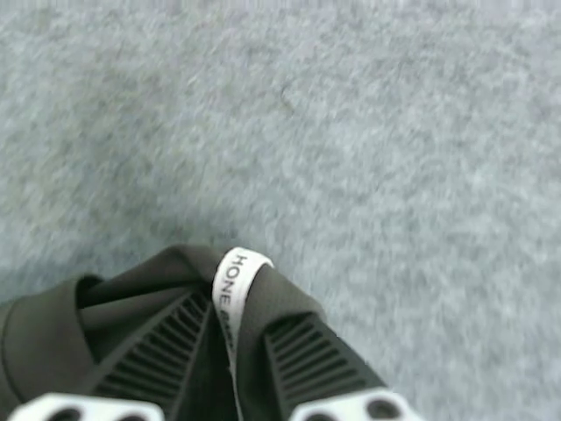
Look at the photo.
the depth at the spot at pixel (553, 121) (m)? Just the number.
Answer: 0.157
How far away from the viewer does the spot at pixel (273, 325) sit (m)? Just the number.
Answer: 0.101
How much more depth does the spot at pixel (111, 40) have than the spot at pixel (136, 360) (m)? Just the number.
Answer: 0.104
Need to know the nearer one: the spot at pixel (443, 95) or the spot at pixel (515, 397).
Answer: spot at pixel (515, 397)
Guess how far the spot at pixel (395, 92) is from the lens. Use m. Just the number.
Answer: 0.167
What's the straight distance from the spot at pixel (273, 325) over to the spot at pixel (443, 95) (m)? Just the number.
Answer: 0.121
